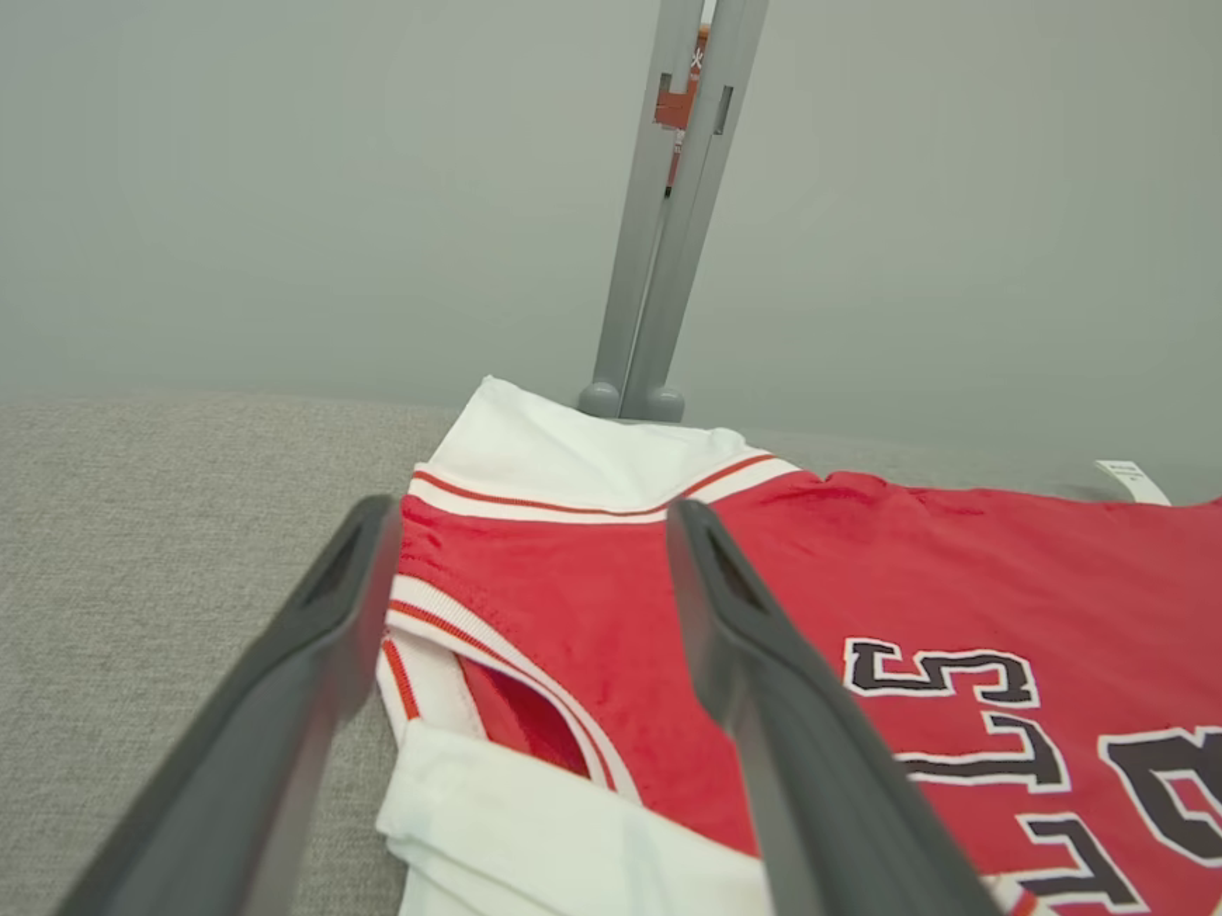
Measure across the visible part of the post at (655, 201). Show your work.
Actual span ≈ 7.3 cm
Edges: (626, 196), (711, 213)
Span in the image = √((711 - 626)² + (213 - 196)²) = 87 px
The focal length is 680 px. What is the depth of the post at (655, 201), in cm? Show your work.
Distance = focal length · actual span / span in the image = 680 · 7.3 / 87 = 57.1 cm
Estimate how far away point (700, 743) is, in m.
0.182
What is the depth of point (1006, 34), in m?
0.494
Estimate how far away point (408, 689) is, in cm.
18.3
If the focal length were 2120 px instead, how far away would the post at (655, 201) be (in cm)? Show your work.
Distance = focal length · actual span / span in the image = 2120 · 7.3 / 87 = 177.9 cm
